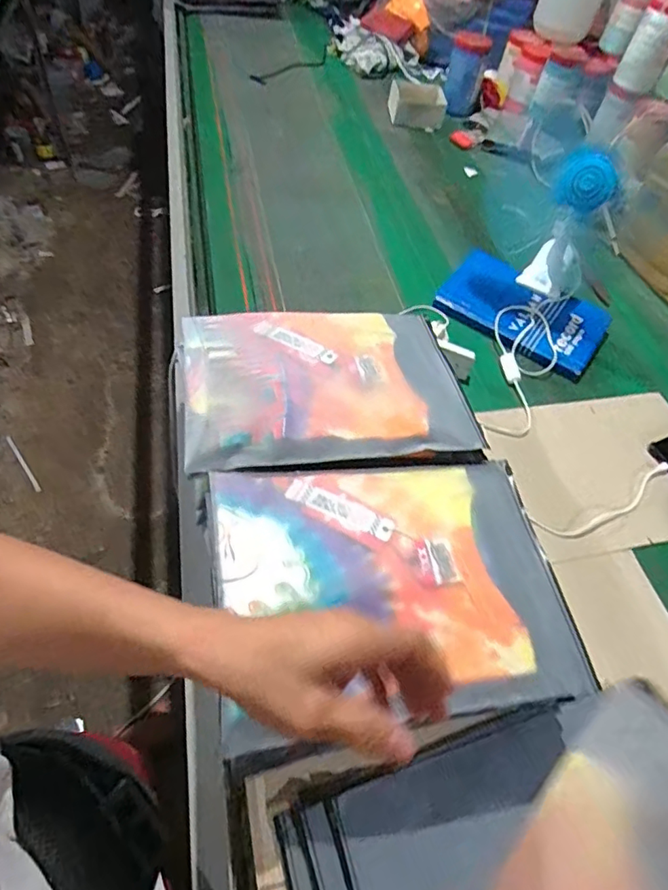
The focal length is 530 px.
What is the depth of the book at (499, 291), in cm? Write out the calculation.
Opposite edges: (449, 277), (598, 351)
True span ≈ 30.6 cm
Span in pixels = √((598 − 449)² + (351 − 277)²) = 166 px
Depth = focal length × true span ÷ span in pixels = 530 × 30.6 ÷ 166 = 97.7 cm
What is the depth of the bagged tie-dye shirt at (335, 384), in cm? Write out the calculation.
Opposite edges: (184, 445), (480, 425)
True span ≈ 36.7 cm
Span in pixels = √((480 − 184)² + (445 − 425)²) = 297 px
Depth = focal length × true span ÷ span in pixels = 530 × 36.7 ÷ 297 = 65.5 cm
